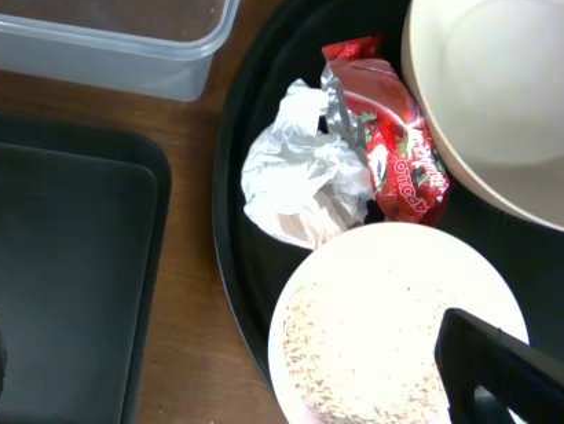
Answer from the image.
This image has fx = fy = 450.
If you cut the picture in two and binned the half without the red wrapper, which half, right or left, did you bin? left
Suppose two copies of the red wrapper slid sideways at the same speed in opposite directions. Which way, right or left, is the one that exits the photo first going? right
